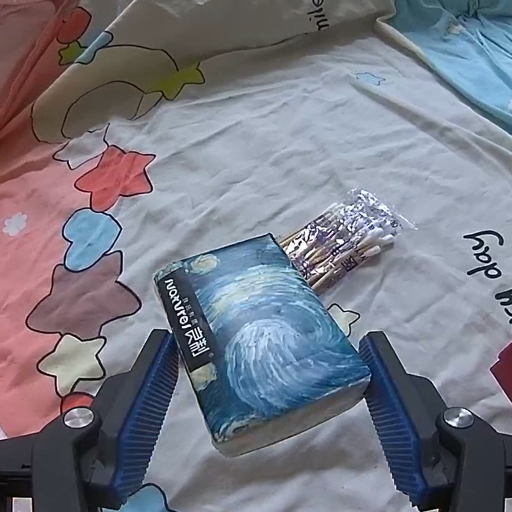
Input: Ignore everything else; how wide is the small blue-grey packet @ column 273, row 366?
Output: Approximately 43 millimeters.
